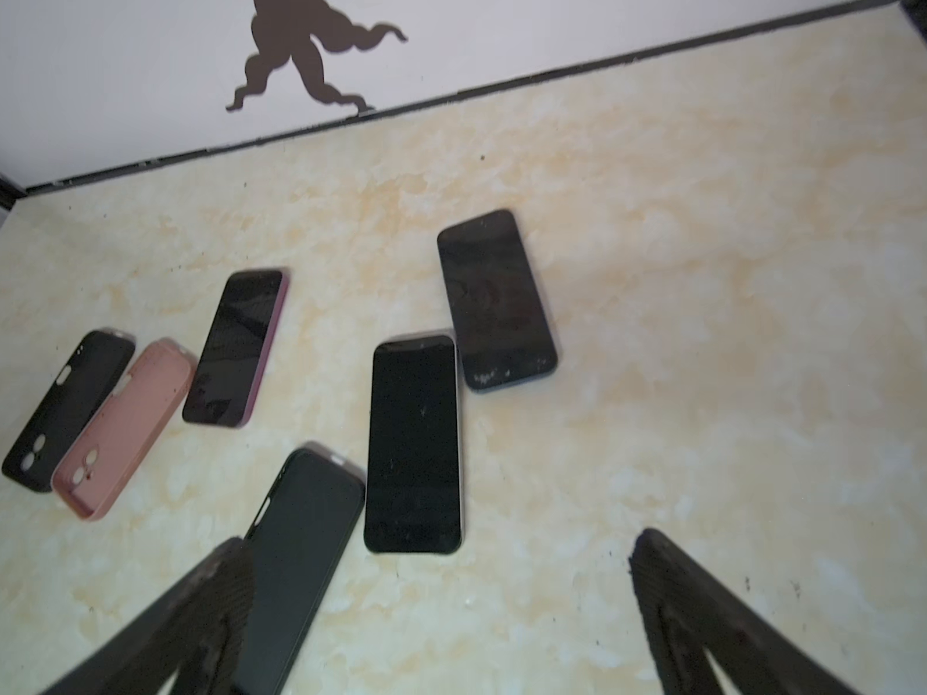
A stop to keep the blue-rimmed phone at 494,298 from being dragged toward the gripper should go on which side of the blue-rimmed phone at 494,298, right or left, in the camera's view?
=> left
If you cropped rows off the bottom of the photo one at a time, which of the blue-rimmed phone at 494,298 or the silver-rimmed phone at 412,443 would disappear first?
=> the silver-rimmed phone
